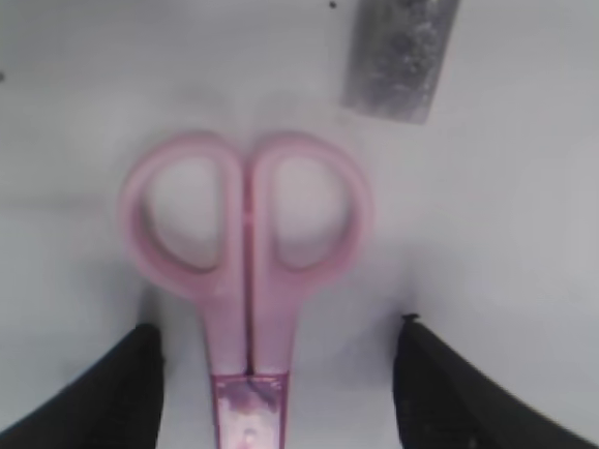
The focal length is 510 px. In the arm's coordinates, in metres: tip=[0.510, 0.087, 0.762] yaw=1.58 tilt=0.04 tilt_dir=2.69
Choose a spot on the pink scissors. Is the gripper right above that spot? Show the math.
Pink scissors: at (248, 299)
Spot straight below the gripper: (277, 360)
Gap right in the image ≈ -0.006 m
Gap up in the image ≈ 0.017 m
Image right, in the arm's axes = (cos(yaw), sin(yaw)) = (cos(1.58), sin(1.58)) = (-0.009, 1.000)
Image up, in the arm's axes = (-sin(yaw), cos(yaw)) = (-1.000, -0.009)
Move = gap right × image right + gap up × image up = -0.006 × (-0.009, 1.000) + 0.017 × (-1.000, -0.009) = (-0.017, -0.006) m
Goal = tip + move = (0.510, 0.087) + (-0.017, -0.006) = (0.493, 0.081) m
Length of the move = √((-0.017)² + (-0.006)²) = 0.018 m
Lined up (within 0.02 m)? 0.018 < 0.02, so yes
